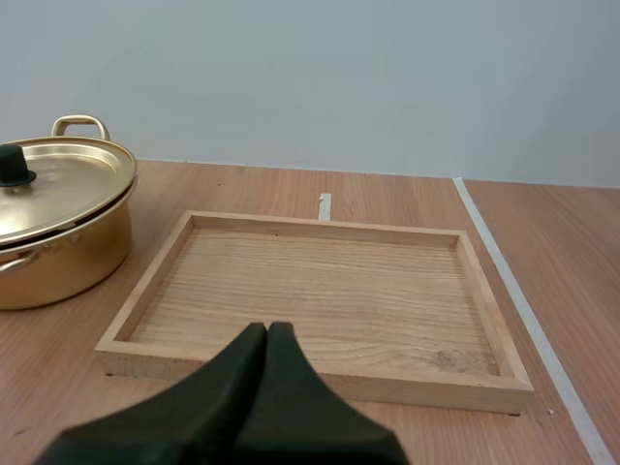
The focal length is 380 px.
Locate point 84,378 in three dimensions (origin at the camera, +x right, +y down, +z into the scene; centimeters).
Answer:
(-14.5, 9.1, 23.7)

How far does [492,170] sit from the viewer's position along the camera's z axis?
465 mm

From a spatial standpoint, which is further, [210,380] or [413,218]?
[413,218]

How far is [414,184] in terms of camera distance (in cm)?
45.6

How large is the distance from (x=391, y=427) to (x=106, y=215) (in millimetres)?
238

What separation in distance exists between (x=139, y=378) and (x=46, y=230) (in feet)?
0.365

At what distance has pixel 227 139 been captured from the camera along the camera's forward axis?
0.467m

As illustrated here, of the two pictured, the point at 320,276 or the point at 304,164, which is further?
the point at 304,164

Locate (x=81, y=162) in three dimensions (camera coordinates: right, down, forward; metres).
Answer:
(-0.200, -0.063, 0.323)

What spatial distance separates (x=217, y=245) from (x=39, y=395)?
163mm

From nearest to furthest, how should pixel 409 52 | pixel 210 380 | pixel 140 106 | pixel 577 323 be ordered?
pixel 210 380 → pixel 577 323 → pixel 409 52 → pixel 140 106

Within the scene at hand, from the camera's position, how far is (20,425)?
0.213 meters

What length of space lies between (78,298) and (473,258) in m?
0.317

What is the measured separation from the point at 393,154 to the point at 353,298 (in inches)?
9.31

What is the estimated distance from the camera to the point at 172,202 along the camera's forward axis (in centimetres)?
41.0

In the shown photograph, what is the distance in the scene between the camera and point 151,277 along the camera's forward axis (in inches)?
11.03

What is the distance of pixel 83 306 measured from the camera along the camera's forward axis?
28.6cm

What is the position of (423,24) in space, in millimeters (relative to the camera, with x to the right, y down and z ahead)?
(112, -214, 380)

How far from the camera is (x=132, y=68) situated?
42.6cm

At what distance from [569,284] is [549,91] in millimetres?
221

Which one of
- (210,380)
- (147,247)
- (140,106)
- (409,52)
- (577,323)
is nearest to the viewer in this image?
(210,380)

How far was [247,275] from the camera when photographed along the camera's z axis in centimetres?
30.8

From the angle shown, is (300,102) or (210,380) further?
(300,102)
